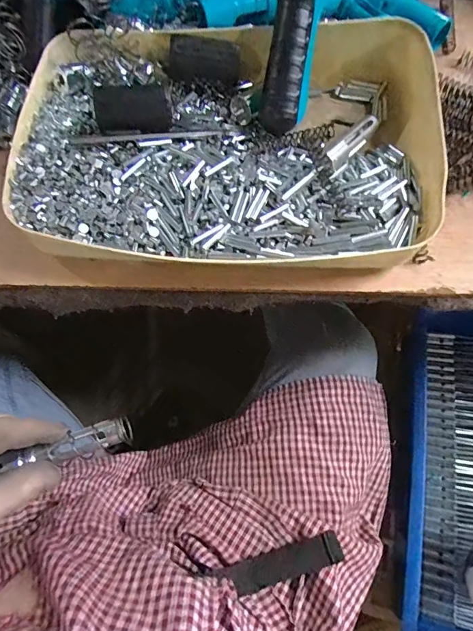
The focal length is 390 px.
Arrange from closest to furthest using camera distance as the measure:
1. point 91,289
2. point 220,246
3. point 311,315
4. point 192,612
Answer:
point 192,612
point 220,246
point 91,289
point 311,315

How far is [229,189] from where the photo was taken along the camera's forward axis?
0.997 ft

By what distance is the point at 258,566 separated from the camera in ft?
1.12

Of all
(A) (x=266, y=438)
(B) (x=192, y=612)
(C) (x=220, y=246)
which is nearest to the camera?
(B) (x=192, y=612)

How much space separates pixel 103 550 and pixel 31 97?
0.37 m

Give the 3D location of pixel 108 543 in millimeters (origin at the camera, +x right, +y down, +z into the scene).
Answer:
(-96, 170, 282)

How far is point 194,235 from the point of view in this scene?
0.29m

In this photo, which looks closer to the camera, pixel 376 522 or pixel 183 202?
pixel 183 202

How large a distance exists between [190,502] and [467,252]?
0.34 m

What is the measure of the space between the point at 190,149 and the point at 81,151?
0.09m

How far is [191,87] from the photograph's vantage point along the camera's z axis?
0.37 m

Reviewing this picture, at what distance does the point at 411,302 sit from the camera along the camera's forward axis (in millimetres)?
328

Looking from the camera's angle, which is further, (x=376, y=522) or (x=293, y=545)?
(x=376, y=522)

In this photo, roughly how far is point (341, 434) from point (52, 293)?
1.019ft

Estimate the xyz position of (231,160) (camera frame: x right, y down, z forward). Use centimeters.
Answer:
(-0.5, -12.6, 32.0)

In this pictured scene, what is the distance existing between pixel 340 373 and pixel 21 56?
1.423 feet

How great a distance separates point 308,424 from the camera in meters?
0.41

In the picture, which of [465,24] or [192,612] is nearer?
[192,612]

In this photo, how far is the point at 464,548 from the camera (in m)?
0.48

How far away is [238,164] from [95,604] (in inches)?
12.43

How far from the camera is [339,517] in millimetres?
374

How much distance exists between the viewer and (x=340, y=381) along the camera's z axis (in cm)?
42.8

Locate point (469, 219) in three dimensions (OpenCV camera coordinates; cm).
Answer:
(19.4, -8.0, 33.6)
